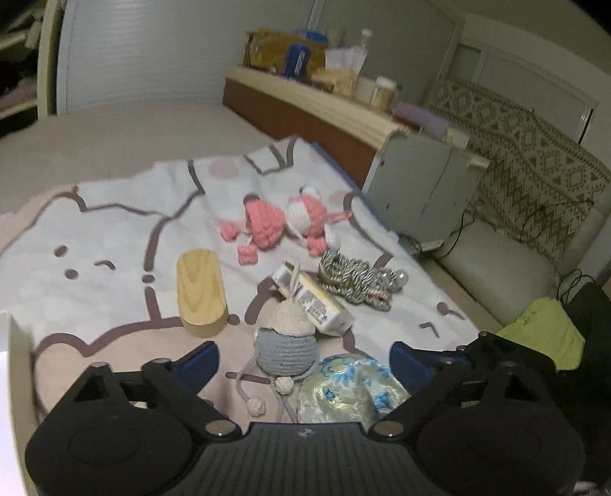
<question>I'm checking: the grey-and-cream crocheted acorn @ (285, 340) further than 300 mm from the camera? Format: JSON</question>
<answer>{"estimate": false}</answer>
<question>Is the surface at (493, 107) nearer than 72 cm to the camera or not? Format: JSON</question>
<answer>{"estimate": false}</answer>
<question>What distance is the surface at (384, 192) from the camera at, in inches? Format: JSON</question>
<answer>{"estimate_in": 17.0}</answer>
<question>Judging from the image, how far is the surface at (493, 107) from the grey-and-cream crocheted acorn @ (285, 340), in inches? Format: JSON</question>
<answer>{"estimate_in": 61.5}</answer>
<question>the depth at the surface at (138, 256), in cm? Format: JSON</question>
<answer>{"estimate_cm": 27.5}</answer>
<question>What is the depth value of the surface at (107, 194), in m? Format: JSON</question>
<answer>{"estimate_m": 0.334}</answer>
